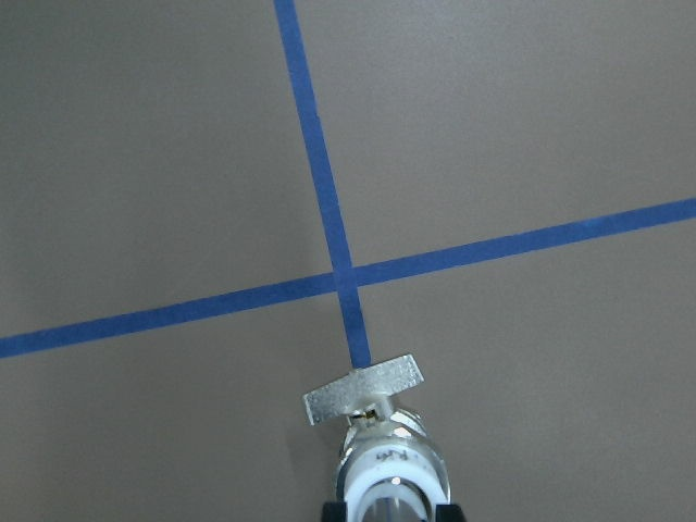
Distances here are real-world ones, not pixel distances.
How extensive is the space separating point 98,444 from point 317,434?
11.0 centimetres

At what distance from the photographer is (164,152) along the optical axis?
0.827 ft

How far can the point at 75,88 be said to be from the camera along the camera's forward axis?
25.2 cm

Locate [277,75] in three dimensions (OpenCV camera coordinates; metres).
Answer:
(-0.035, -0.092, 0.252)

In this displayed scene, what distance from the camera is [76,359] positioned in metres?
0.25

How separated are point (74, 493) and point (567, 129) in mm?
308

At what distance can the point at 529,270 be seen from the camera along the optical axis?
0.825 feet

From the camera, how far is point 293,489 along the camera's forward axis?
252mm

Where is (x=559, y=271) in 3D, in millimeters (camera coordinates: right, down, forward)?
(106, 6, 252)

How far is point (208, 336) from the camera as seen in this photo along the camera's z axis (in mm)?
252

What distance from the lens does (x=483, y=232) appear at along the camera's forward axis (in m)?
0.25

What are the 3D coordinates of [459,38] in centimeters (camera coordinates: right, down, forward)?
(5.6, -11.1, 25.2)

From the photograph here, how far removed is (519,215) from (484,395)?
0.09 meters

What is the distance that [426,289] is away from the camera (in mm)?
252

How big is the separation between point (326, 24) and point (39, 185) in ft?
0.54

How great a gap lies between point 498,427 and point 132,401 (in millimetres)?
184

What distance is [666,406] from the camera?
0.25 m

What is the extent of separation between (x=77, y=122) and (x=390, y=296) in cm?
18.0
